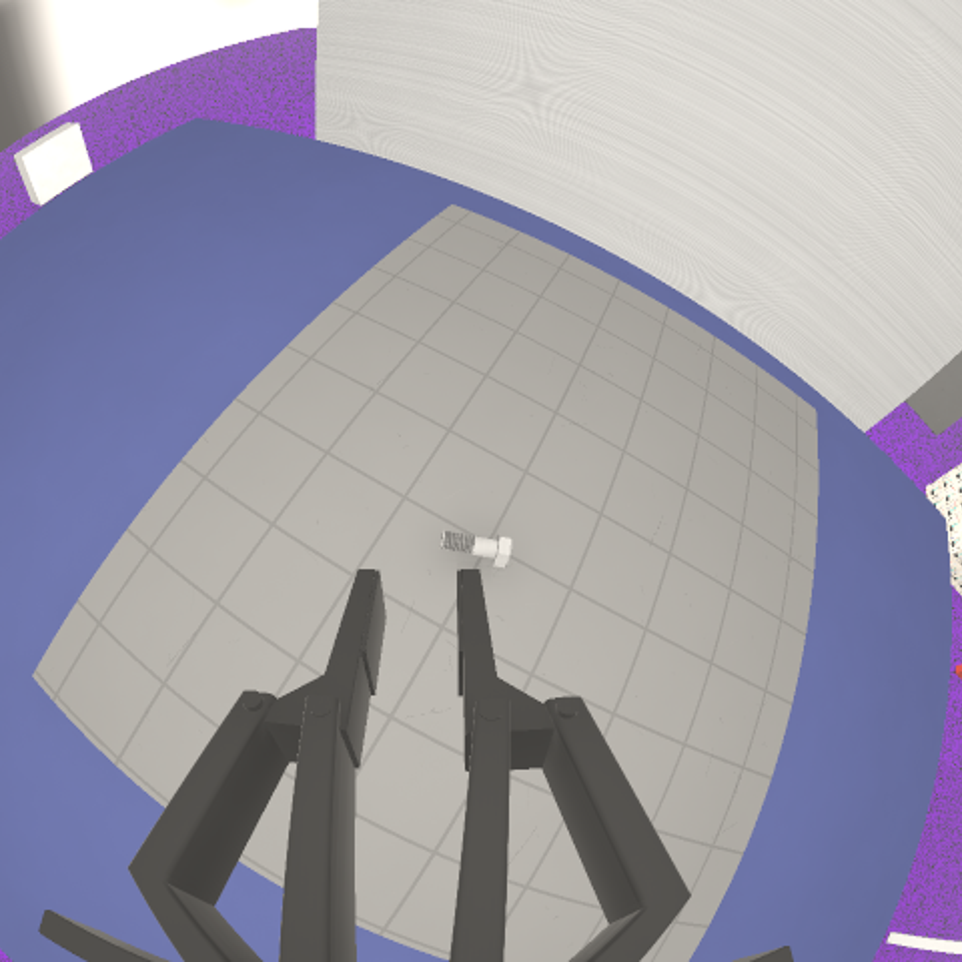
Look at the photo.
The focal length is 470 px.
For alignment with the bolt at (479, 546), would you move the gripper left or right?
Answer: right
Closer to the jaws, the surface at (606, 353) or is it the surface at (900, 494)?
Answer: the surface at (606, 353)
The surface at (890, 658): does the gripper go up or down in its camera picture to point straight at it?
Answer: down
